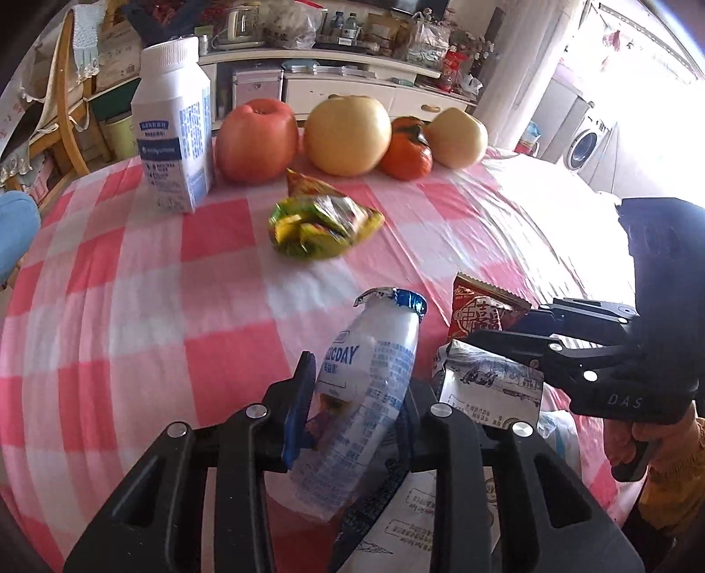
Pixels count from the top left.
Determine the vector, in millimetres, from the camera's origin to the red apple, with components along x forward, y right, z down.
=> [170, -71, -114]
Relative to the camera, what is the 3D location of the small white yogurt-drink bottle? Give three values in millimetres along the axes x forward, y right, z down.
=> [84, 6, 19]
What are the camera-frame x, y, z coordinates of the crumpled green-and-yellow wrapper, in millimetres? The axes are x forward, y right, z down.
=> [148, -18, -37]
